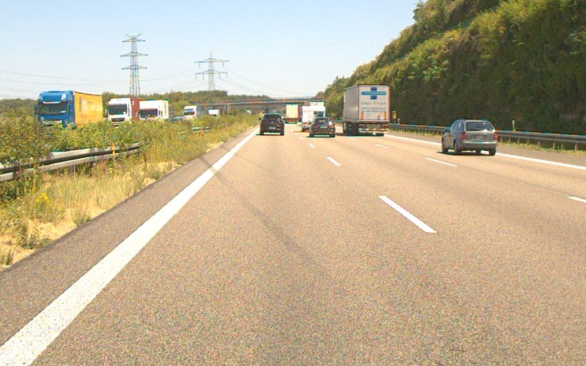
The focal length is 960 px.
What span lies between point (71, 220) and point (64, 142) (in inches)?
330

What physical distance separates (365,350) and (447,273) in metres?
3.30

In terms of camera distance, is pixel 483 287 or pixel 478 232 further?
pixel 478 232

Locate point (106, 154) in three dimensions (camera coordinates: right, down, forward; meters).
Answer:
(-4.73, -0.70, 24.35)

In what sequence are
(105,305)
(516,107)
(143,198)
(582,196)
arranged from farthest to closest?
(516,107) > (582,196) > (143,198) > (105,305)

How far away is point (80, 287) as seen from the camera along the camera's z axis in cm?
868

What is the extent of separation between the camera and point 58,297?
8097 millimetres

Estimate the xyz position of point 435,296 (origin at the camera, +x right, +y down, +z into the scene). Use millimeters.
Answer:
(1243, 937, 8466)

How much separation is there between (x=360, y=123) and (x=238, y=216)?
2454 inches

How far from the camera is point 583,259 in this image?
34.4ft

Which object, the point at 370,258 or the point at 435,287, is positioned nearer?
the point at 435,287

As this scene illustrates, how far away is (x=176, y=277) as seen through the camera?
9.17 meters

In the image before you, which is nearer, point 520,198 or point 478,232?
point 478,232

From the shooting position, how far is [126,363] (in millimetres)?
6046

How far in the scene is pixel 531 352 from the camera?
638cm

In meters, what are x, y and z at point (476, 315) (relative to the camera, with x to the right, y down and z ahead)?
(1.43, 0.98, 7.55)

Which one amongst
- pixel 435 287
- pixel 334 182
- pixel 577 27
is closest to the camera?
pixel 435 287

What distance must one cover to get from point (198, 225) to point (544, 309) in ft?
22.2

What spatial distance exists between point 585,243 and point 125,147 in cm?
1682

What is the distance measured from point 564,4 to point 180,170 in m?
34.8

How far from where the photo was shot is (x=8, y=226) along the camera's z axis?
12225 mm

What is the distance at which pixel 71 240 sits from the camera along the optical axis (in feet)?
38.8

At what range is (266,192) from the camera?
19.7m
